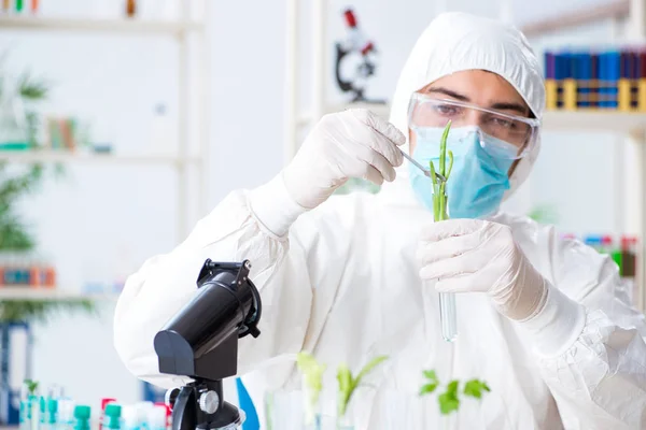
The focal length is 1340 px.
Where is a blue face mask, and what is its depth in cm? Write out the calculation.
Position in the image: (466, 171)
Edges: (415, 149), (508, 187)
Apparent size = √((508 − 415)² + (187 − 149)²) = 100 px
True size ≈ 12.4 cm
Distance = focal length × true size ÷ apparent size = 1340 × 12.4 ÷ 100 = 166.2 cm
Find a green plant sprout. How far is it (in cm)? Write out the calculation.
Position in the image: (441, 183)
Edges: (438, 220), (449, 122)
Apparent size = √((449 − 438)² + (220 − 122)²) = 99 px
True size ≈ 10.9 cm
Distance = focal length × true size ÷ apparent size = 1340 × 10.9 ÷ 99 = 147.5 cm
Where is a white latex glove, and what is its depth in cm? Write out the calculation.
Position in the image: (500, 280)
Edges: (426, 226), (577, 335)
Apparent size = √((577 − 426)² + (335 − 226)²) = 186 px
True size ≈ 20.5 cm
Distance = focal length × true size ÷ apparent size = 1340 × 20.5 ÷ 186 = 147.7 cm
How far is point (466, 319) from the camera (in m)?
1.681
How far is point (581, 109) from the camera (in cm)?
239.2
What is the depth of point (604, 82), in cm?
239.5
